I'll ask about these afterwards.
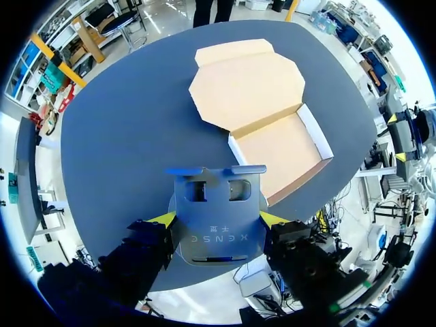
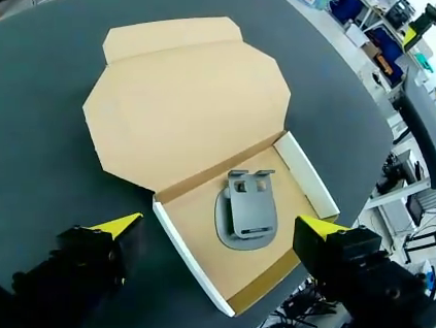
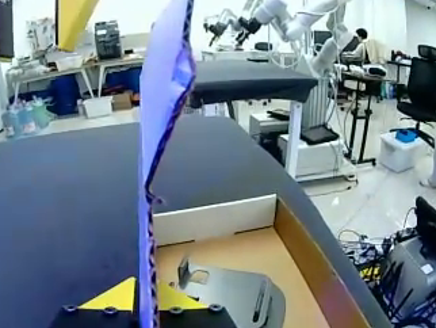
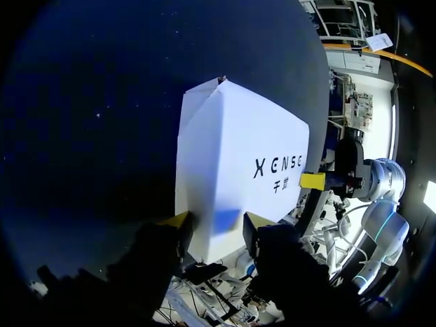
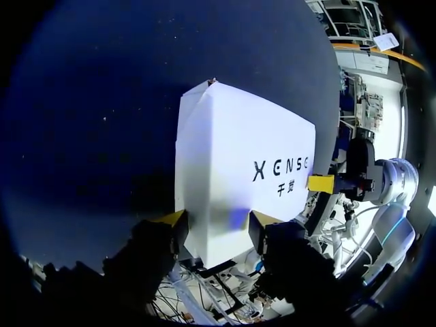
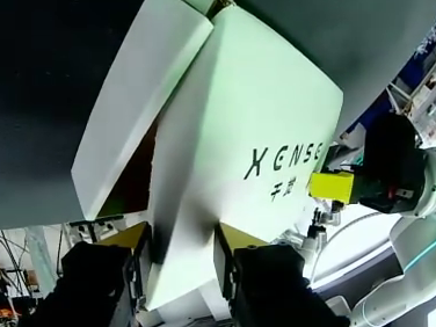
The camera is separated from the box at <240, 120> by ninety-four millimetres.
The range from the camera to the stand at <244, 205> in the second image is two hundred forty-three millimetres.
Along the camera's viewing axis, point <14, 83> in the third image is three thousand five hundred ninety-six millimetres out.
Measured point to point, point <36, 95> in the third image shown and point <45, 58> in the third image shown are six hundred ninety-two millimetres apart.
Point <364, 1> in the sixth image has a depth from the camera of one hundred sixty-four millimetres.
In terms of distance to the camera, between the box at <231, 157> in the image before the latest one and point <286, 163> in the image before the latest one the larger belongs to point <286, 163> in the image before the latest one.
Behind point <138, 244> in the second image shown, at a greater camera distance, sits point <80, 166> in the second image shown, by one hundred eighteen millimetres.
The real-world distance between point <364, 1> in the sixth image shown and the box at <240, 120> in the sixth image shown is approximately two hundred millimetres.
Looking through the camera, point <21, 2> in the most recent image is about fifty-three millimetres away.
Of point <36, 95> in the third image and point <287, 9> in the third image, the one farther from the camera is point <36, 95> in the third image.
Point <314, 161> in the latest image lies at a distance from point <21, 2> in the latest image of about two hundred twenty-two millimetres.
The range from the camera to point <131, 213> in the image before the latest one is one hundred five millimetres.
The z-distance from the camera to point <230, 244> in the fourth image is one hundred eighteen millimetres.
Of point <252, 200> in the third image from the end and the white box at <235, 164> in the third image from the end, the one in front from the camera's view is the white box at <235, 164> in the third image from the end.
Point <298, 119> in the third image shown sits one thousand five hundred forty-four millimetres from the camera.
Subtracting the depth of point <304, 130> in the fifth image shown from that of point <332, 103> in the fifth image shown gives one hundred eighty-seven millimetres.
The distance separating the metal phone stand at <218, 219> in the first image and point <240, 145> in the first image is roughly two hundred seven millimetres.
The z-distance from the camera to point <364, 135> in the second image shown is four hundred twenty-four millimetres.
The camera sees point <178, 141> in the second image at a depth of two hundred fourteen millimetres.
